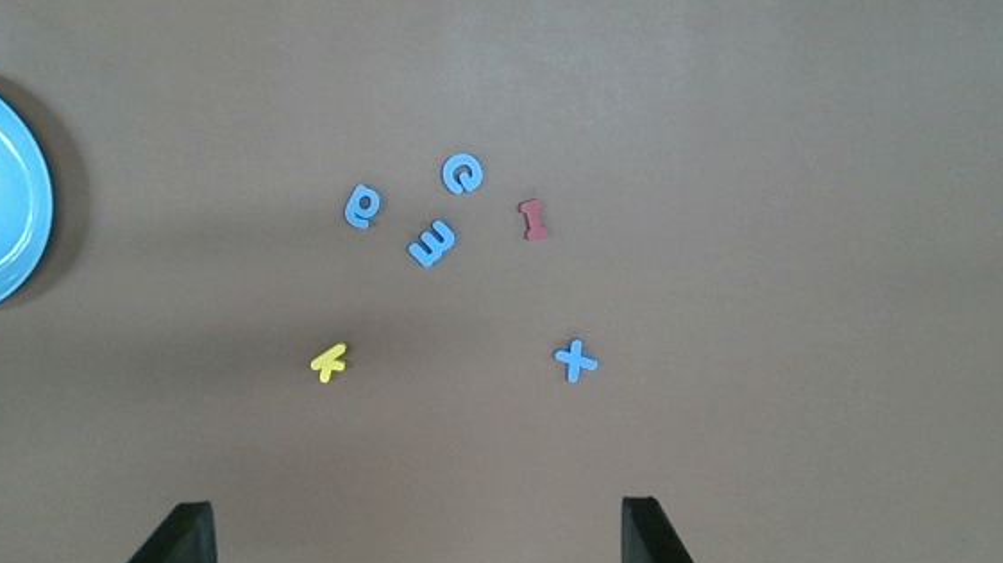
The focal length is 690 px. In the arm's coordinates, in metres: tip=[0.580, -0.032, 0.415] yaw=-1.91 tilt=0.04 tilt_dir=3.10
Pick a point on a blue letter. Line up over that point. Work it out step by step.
Blue letter: pixel (431, 247)
Where the gripper would land: (440, 252)
Error right in the picture ≈ -0.007 m
Error up in the picture ≈ 0.004 m
Picture right, in the arm's axes = (cos(yaw), sin(yaw)) = (cos(-1.91), sin(-1.91)) = (-0.333, -0.943)
Picture up, in the arm's axes = (-sin(yaw), cos(yaw)) = (0.943, -0.333)
Move = error right × picture right + error up × picture up = -0.007 × (-0.333, -0.943) + 0.004 × (0.943, -0.333) = (0.006, 0.005) m
New position = tip + move = (0.580, -0.032) + (0.006, 0.005) = (0.586, -0.027) m
Length of the move = √(0.006² + 0.005²) = 0.008 m
Lined up to begin with (within 0.02 m)? 0.008 < 0.02, so yes
